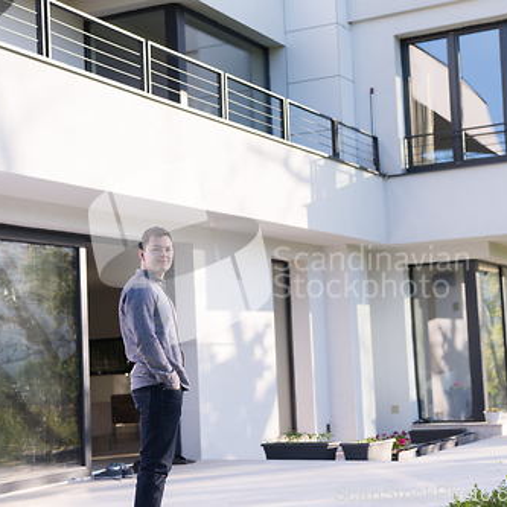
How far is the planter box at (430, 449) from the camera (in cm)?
1022.7
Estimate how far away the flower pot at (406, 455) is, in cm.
960.9
